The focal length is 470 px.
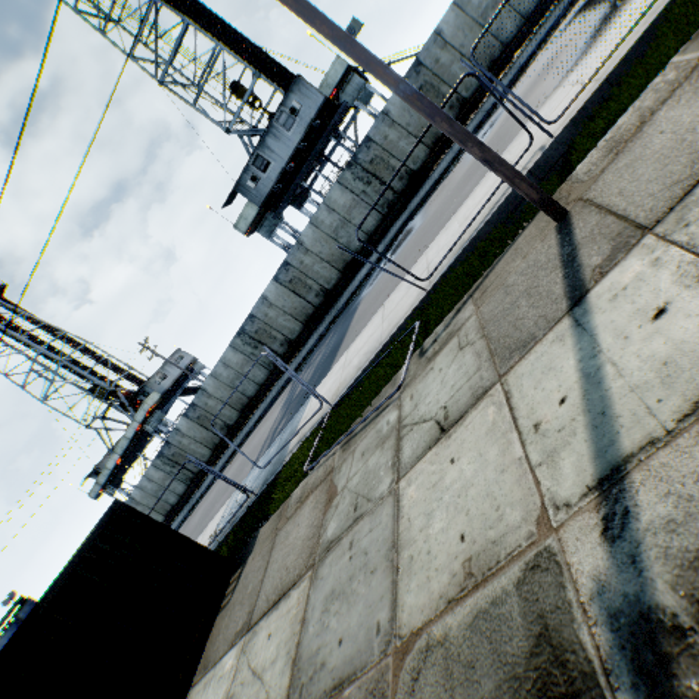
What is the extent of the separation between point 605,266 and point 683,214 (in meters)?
0.80

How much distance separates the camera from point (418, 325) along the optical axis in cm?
912

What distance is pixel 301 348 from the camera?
2625 centimetres

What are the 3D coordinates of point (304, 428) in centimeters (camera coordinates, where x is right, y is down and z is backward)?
(-121, 212, -1304)

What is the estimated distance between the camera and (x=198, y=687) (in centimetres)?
831

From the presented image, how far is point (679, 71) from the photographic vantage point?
562 centimetres

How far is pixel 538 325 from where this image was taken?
203 inches

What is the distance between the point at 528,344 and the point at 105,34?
33007 millimetres

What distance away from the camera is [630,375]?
140 inches

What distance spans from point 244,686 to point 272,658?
0.74 metres

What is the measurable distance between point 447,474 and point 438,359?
8.09 ft

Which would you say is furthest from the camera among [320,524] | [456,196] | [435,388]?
[456,196]

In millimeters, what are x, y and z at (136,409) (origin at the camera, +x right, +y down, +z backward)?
(-20987, 5784, -47568)

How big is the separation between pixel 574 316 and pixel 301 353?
20.8 meters

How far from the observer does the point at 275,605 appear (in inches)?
290

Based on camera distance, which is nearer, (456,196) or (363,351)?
(363,351)

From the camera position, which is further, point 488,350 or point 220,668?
point 220,668

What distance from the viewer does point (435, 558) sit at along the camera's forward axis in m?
4.44

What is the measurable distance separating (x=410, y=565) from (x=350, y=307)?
16.3 meters

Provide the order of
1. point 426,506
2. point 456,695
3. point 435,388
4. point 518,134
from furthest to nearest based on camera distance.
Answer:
point 518,134 > point 435,388 > point 426,506 > point 456,695

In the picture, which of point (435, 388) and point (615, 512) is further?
point (435, 388)

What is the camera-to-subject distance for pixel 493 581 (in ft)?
11.9

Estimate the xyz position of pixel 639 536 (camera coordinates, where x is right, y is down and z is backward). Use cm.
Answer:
(171, 109, -279)
